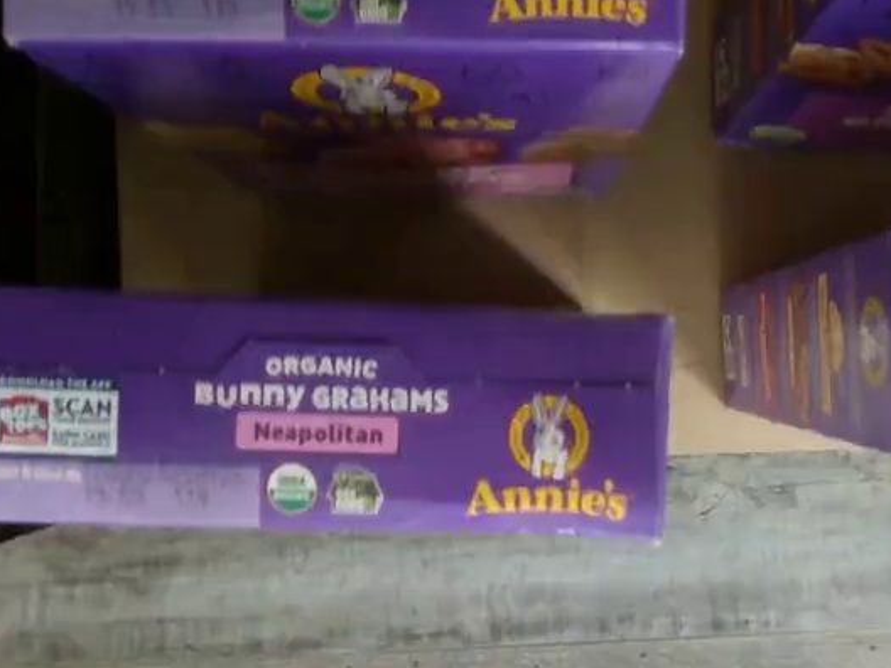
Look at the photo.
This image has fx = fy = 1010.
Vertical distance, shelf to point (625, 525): 0.202 m.
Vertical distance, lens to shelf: 0.403 m.
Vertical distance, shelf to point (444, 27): 0.201 m.
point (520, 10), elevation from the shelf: 0.201 m.
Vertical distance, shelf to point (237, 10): 0.202 m.
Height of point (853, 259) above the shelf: 0.171 m.
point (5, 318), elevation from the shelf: 0.204 m.
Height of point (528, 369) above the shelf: 0.204 m.
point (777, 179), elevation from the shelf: 0.000 m.
